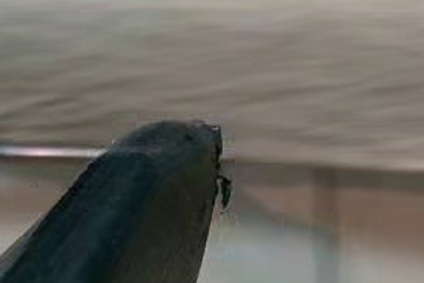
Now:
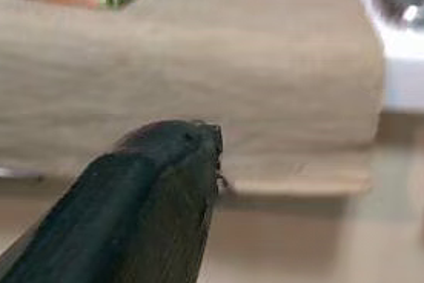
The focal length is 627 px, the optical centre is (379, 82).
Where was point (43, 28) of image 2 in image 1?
out of view
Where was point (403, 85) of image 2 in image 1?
out of view
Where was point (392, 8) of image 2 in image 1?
out of view
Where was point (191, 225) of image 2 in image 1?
on the gripper
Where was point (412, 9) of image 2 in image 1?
out of view
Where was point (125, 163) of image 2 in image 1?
on the gripper
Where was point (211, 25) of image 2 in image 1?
out of view
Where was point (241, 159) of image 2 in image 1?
out of view
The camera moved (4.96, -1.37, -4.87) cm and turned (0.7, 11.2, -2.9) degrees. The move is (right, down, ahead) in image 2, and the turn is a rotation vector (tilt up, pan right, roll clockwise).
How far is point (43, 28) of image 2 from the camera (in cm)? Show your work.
In image 1: out of view, so can't triangulate
Estimated depth ≈ 30.9 cm
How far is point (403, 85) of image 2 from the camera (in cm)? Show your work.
In image 1: out of view, so can't triangulate
Estimated depth ≈ 35.5 cm
